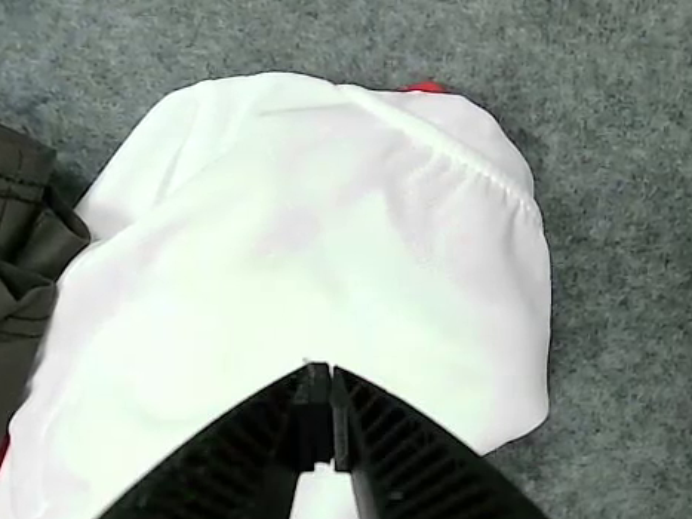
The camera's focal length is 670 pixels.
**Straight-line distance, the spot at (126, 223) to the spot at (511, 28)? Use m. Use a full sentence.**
The real-world distance between the spot at (126, 223) and the spot at (511, 28) is approximately 0.16 metres.

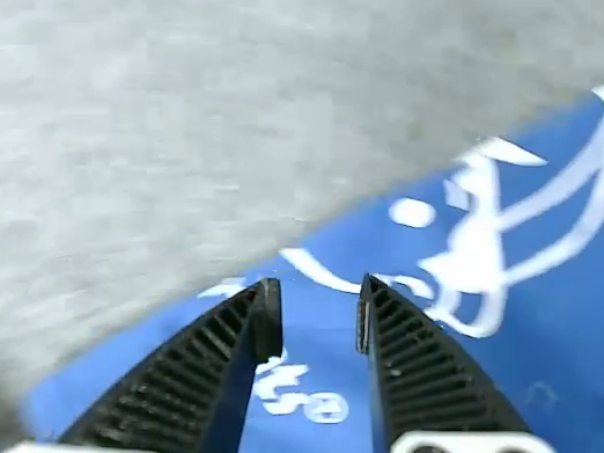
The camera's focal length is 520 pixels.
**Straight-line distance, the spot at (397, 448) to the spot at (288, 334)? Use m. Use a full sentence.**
The real-world distance between the spot at (397, 448) and the spot at (288, 334) is approximately 0.14 metres.

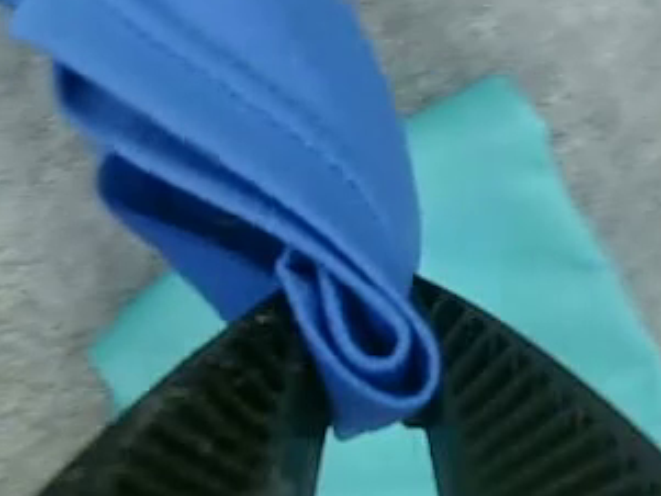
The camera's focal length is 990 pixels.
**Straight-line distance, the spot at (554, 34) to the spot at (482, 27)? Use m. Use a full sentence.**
The real-world distance between the spot at (554, 34) and the spot at (482, 27) is approximately 0.03 metres.

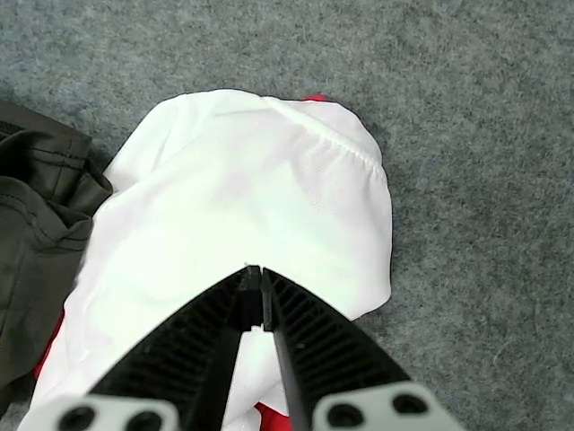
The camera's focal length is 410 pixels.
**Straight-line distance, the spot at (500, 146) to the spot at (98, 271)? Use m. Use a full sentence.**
The real-world distance between the spot at (500, 146) and the spot at (98, 271) is approximately 0.24 metres.

